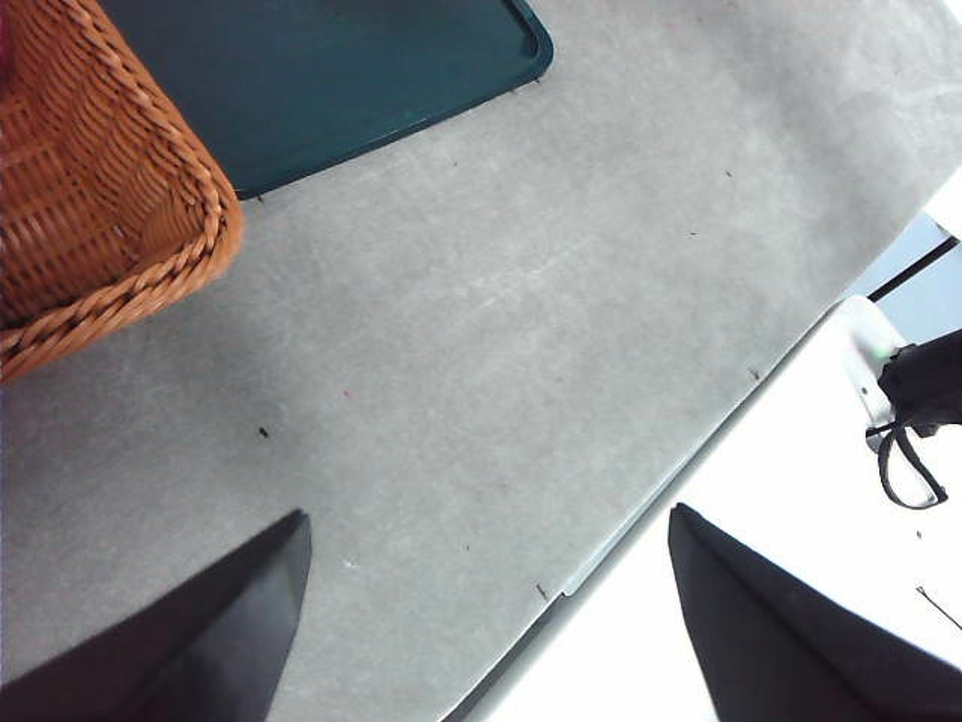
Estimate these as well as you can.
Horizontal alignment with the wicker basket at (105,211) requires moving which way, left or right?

left

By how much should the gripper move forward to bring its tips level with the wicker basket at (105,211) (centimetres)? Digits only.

21

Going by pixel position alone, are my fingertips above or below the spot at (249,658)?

above

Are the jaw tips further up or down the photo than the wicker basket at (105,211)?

down

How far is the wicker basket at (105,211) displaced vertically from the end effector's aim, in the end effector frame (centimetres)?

3 up

